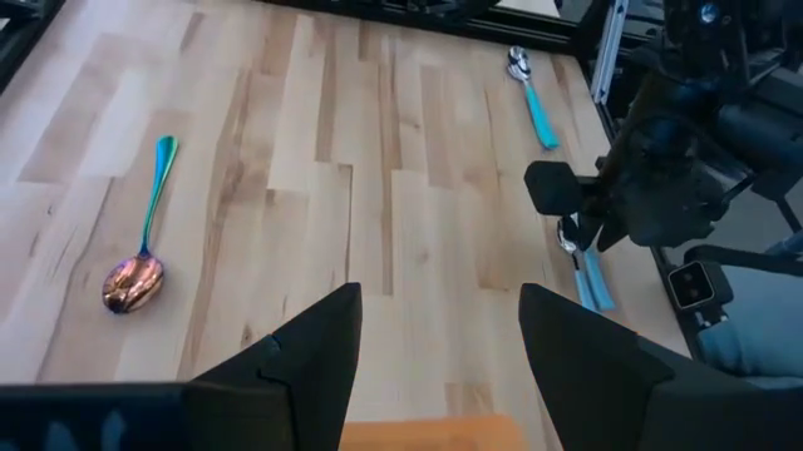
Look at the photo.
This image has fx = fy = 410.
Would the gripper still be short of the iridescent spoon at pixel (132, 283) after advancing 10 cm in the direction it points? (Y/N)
Y

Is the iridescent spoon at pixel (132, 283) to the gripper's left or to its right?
left

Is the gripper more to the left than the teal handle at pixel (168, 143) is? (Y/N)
N

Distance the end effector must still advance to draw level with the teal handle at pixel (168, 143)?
32.9 cm

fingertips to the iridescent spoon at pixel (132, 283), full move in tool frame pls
left by 23.3 cm, down by 9.8 cm, forward by 19.6 cm

